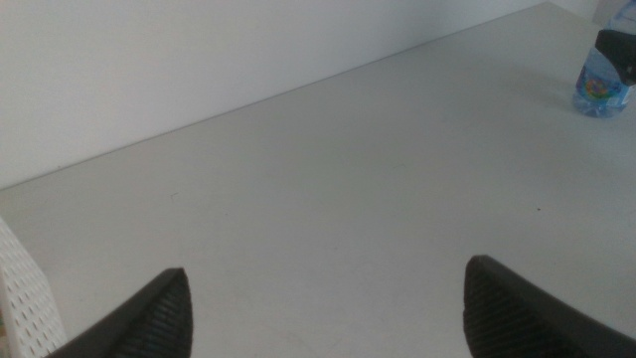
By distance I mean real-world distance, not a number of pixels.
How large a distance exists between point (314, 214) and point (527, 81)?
1.231ft

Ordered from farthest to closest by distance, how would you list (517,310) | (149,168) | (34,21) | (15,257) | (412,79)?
(412,79)
(149,168)
(34,21)
(15,257)
(517,310)

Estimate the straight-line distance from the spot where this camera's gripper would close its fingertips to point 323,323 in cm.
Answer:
30.9

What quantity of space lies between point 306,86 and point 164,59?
0.217m

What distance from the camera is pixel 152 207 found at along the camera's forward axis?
53.0cm

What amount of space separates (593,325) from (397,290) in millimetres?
358

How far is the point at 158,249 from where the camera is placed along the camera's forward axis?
0.486 m

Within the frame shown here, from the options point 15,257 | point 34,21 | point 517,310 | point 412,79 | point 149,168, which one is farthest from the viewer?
point 412,79

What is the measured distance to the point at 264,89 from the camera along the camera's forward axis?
0.654 m

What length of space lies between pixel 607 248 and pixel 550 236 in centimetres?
5.2

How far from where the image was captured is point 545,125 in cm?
57.2

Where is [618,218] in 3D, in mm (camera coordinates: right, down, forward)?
(310, 40, 465)

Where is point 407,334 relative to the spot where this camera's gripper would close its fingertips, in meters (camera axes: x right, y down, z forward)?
(0.076, 0.106, 0.279)

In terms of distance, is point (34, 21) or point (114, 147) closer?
point (34, 21)

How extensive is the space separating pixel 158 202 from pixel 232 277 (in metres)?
0.150

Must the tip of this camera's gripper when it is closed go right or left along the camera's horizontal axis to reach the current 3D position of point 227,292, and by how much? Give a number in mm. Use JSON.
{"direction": "left", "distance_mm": 92}

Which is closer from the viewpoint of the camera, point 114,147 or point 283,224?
point 283,224

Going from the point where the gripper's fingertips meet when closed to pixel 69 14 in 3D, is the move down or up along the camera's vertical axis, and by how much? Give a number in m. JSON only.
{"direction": "up", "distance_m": 0.203}

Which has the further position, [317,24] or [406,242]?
[317,24]

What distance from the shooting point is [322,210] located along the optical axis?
50.8 centimetres

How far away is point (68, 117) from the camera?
1.797ft

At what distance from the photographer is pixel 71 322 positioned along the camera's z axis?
0.431m

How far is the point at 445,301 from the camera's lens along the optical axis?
1.373 feet

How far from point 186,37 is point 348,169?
0.254 meters

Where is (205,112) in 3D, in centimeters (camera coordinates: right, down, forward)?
(-15.8, -9.3, 63.5)

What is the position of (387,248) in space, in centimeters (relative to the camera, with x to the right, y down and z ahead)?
(7.2, 7.1, 46.6)

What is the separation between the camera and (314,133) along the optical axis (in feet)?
1.996
